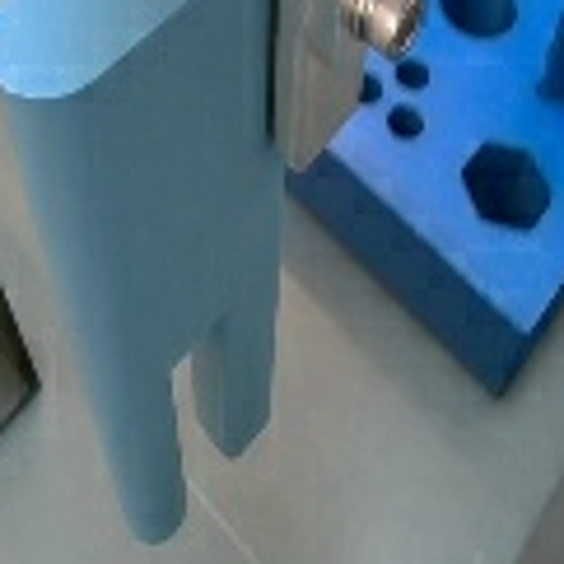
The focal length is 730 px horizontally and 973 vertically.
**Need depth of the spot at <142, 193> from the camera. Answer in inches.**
Roughly 4.9 in.

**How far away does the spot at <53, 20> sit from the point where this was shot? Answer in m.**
Roughly 0.105 m from the viewpoint.

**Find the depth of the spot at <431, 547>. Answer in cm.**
Around 33.8 cm.

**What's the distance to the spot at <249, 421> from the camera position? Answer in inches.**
About 9.1 in from the camera.

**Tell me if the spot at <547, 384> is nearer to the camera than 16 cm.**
No

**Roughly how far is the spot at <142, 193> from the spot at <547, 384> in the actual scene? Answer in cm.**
About 29.6 cm, straight-line.

